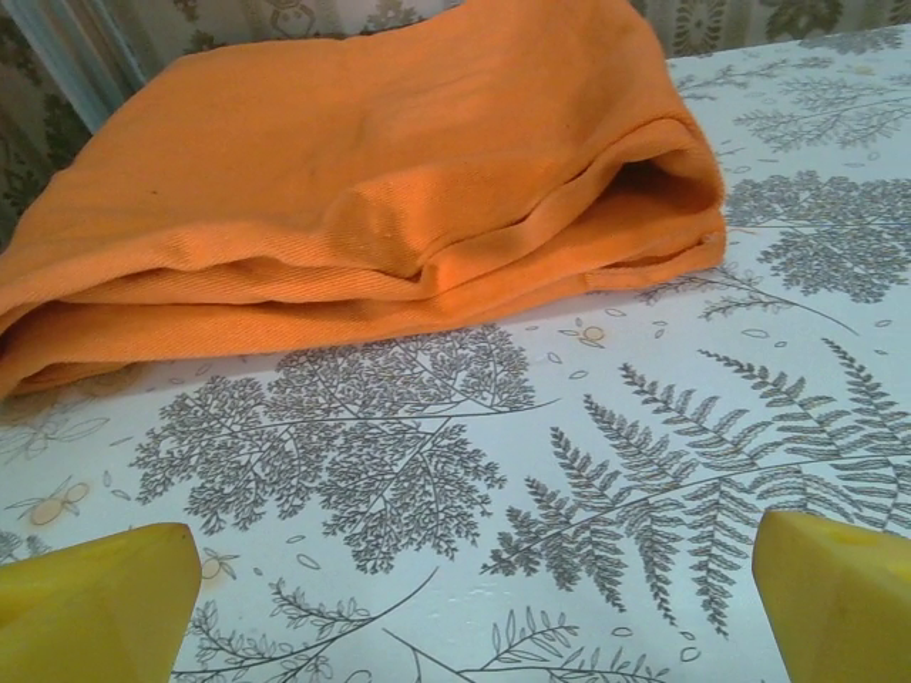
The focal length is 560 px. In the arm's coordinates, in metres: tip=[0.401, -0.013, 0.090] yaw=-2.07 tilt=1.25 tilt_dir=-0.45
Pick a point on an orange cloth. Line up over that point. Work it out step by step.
Orange cloth: at (491, 160)
Going straight down, the gripper lands at: (513, 669)
Offset right in the picture ≈ 0.009 m (measured parallel to the ground, though from here the point appears left of the landing spot)
Offset up in the picture ≈ 0.174 m
Picture right, in the arm's axes = (cos(yaw), sin(yaw)) = (cos(-2.07), sin(-2.07)) = (-0.479, -0.878)
Picture up, in the arm's axes = (-sin(yaw), cos(yaw)) = (0.878, -0.479)
Move = offset right × picture right + offset up × picture up = 0.009 × (-0.479, -0.878) + 0.174 × (0.878, -0.479) = (0.148, -0.091) m
Goal = tip + move = (0.401, -0.013) + (0.148, -0.091) = (0.549, -0.104) m
Distance to move = √(0.148² + (-0.091)²) = 0.174 m
Lined up before the move (within 0.02 m)? 0.174 ≥ 0.02, so no
